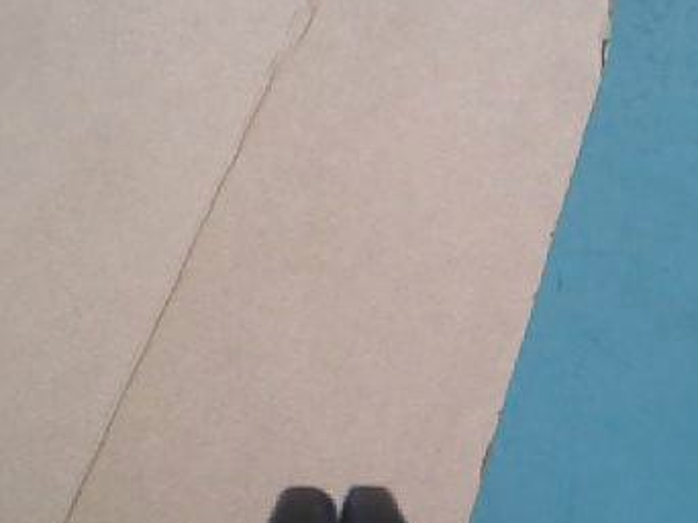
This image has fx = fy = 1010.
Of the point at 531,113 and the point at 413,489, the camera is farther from the point at 531,113.
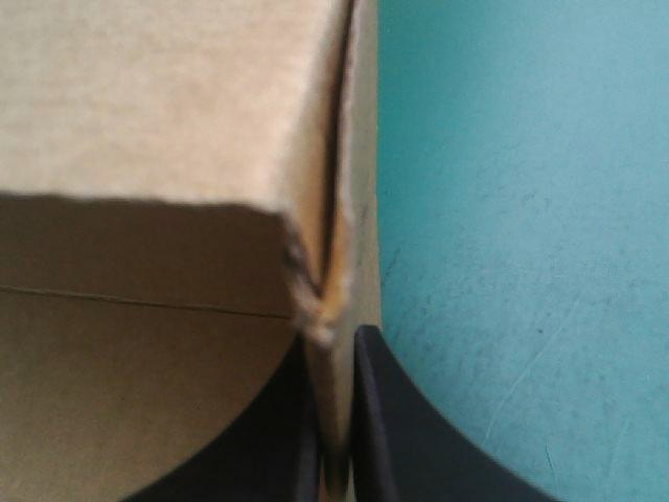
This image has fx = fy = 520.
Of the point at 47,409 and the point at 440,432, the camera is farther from the point at 47,409.
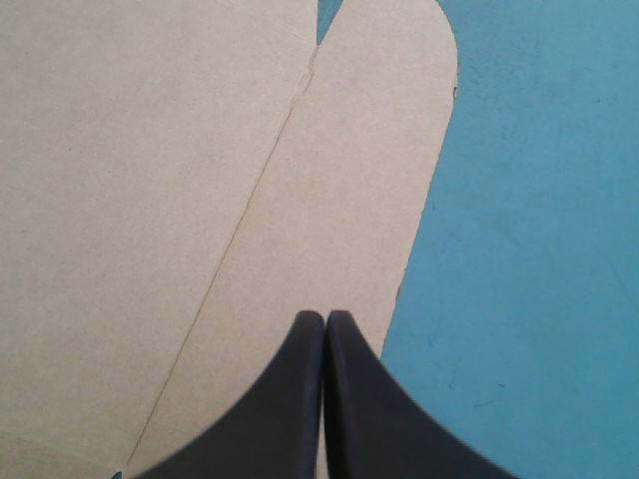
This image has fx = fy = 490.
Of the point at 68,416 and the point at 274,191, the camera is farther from the point at 274,191.
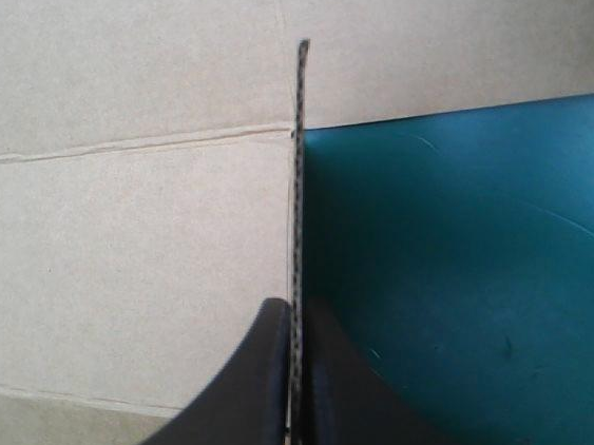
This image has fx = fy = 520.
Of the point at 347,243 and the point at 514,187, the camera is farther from the point at 347,243.
